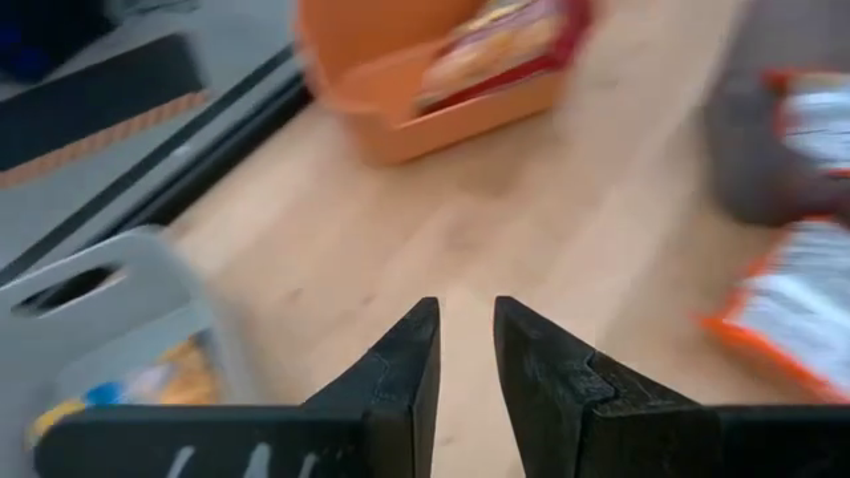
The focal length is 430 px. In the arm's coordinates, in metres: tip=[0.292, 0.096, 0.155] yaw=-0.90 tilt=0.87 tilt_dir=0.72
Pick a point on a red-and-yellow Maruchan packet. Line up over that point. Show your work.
Red-and-yellow Maruchan packet: at (784, 319)
Where the gripper would land: (462, 414)
Gap right in the picture ~ 0.173 m
Gap up in the picture ~ 0.040 m
Picture right, in the arm's axes = (cos(yaw), sin(yaw)) = (cos(-0.90), sin(-0.90)) = (0.622, -0.783)
Picture up, in the arm's axes = (-sin(yaw), cos(yaw)) = (0.783, 0.622)
Move = gap right * picture right + gap up * picture up = 0.173 * (0.622, -0.783) + 0.040 * (0.783, 0.622) = (0.139, -0.111) m
New position = tip + move = (0.292, 0.096) + (0.139, -0.111) = (0.431, -0.015) m
Distance to move = sqrt(0.139**2 + (-0.111)**2) = 0.178 m
Lined up before moving (within 0.02 m)? 0.178 >= 0.02, so no
